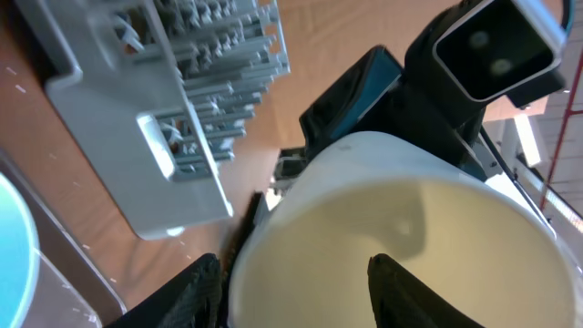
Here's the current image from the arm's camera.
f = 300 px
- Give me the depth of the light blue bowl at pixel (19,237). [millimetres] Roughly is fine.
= 145
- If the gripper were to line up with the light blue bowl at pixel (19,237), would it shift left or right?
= left
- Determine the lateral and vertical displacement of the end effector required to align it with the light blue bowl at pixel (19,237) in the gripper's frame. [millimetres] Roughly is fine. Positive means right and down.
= -135, 24
